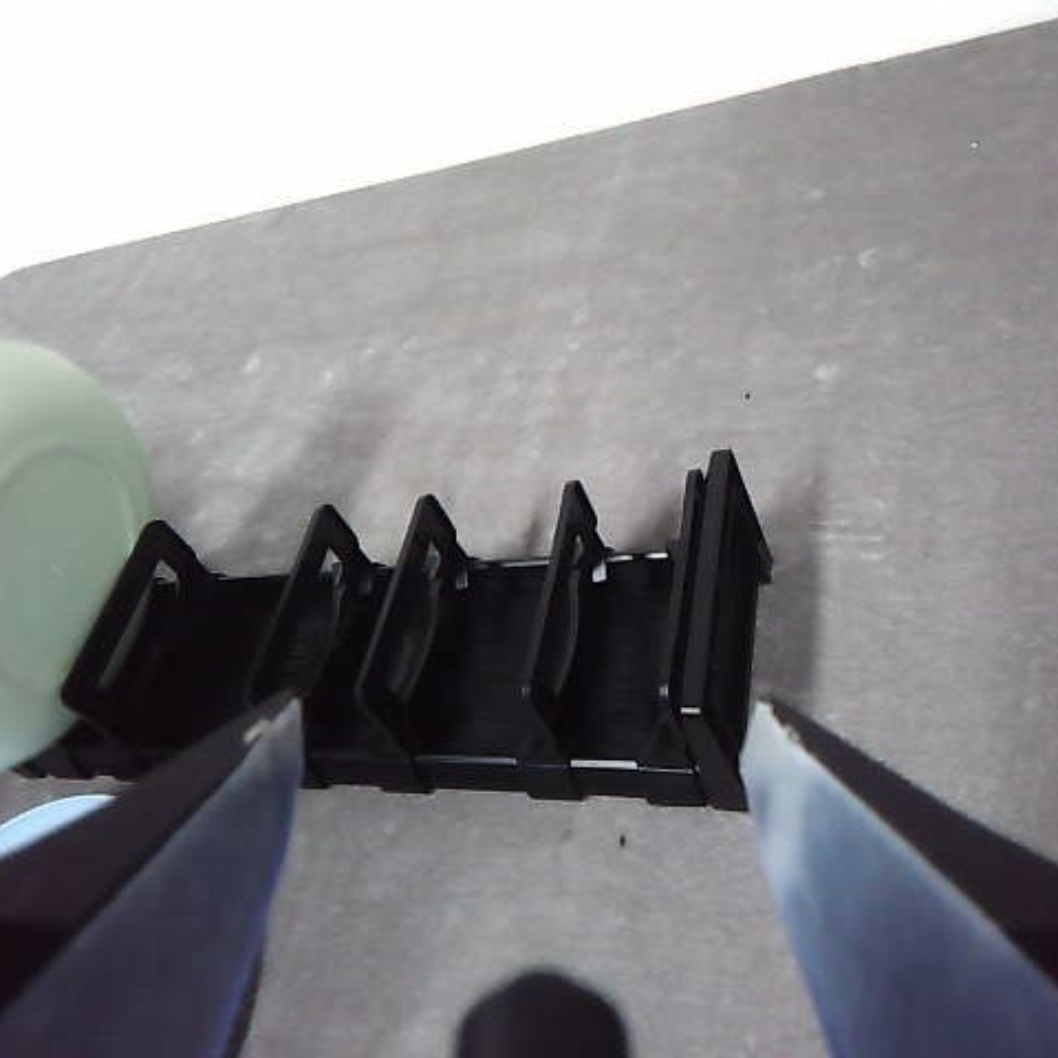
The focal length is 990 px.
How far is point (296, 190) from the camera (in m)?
0.848
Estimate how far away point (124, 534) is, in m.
0.497
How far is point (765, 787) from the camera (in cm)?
12.3
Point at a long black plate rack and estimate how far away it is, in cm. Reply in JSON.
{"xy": [569, 673], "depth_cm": 42.2}
